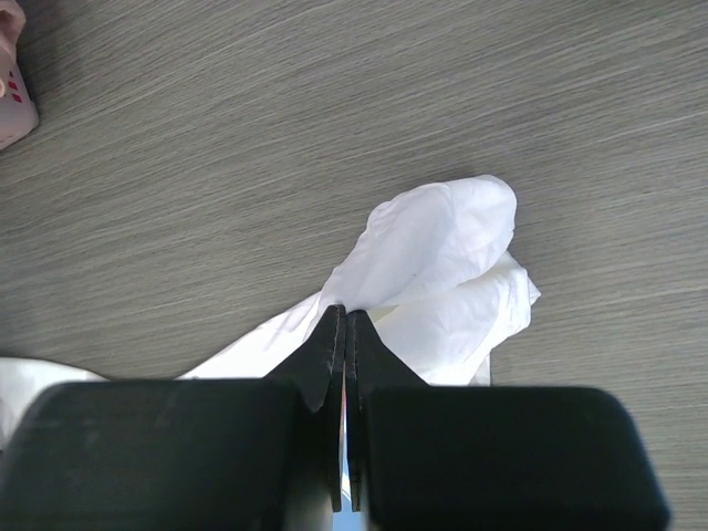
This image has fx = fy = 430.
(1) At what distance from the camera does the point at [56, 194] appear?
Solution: 0.363 m.
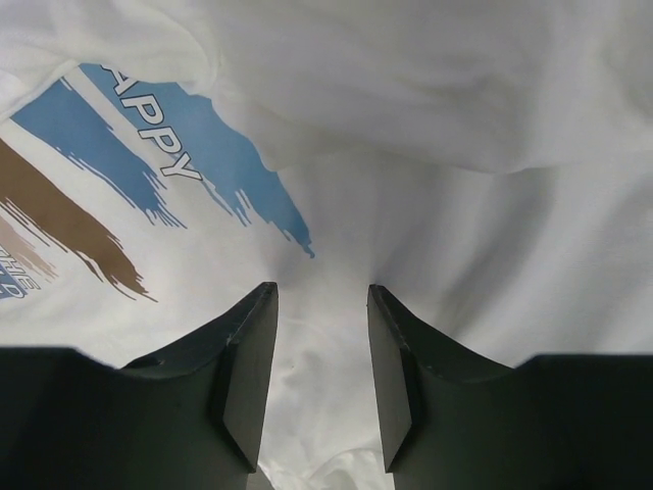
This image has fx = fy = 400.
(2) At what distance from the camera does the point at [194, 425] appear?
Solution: 0.060 m.
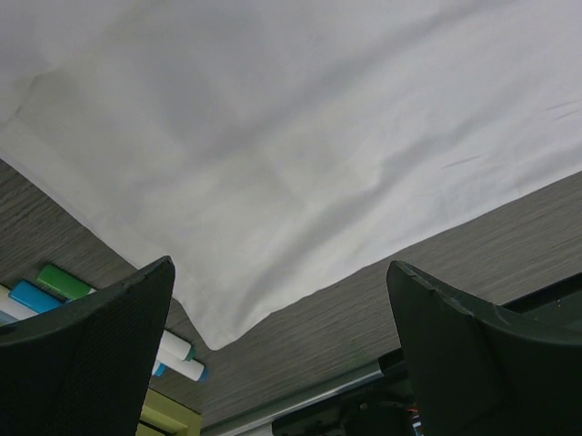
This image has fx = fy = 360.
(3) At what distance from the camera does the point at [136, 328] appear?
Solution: 0.110 m.
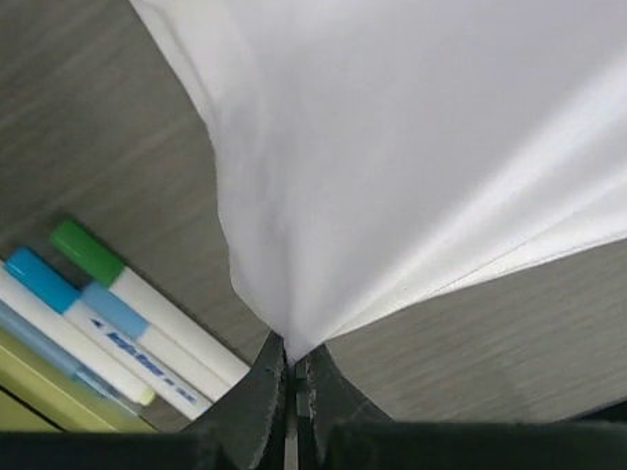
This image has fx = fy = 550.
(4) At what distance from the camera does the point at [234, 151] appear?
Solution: 0.184 m.
